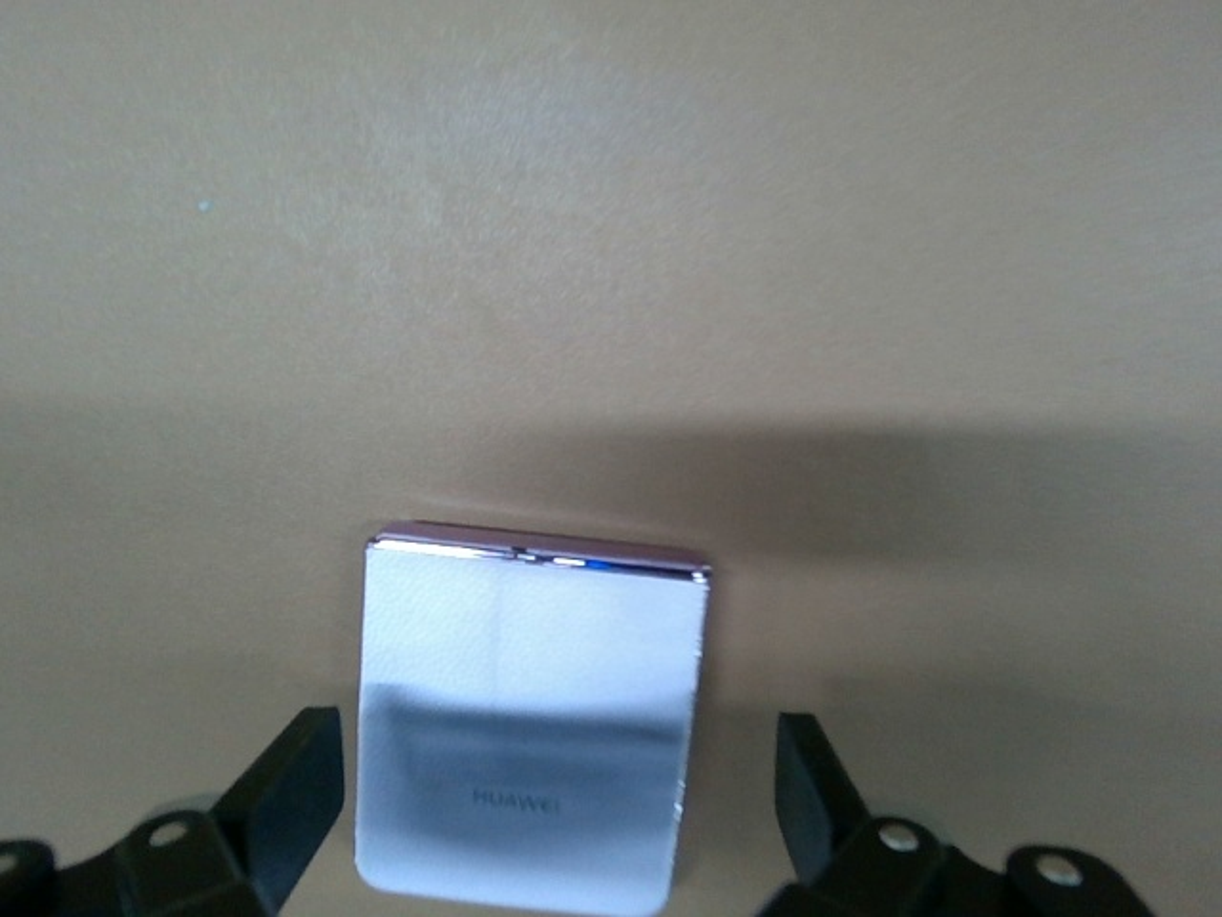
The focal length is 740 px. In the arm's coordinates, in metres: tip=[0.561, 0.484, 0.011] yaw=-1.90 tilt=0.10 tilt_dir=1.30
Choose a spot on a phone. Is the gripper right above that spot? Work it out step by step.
Phone: pixel (527, 717)
Going straight down, the gripper lands at: (567, 728)
Offset right in the picture ≈ -0.009 m
Offset up in the picture ≈ 0.002 m
Picture right, in the arm's axes = (cos(yaw), sin(yaw)) = (cos(-1.90), sin(-1.90)) = (-0.323, -0.946)
Picture up, in the arm's axes = (-sin(yaw), cos(yaw)) = (0.946, -0.323)
Move = offset right × picture right + offset up × picture up = -0.009 × (-0.323, -0.946) + 0.002 × (0.946, -0.323) = (0.005, 0.008) m
Goal = tip + move = (0.561, 0.484) + (0.005, 0.008) = (0.566, 0.492) m
Distance to move = √(0.005² + 0.008²) = 0.009 m
Lined up (within 0.02 m)? 0.009 < 0.02, so yes
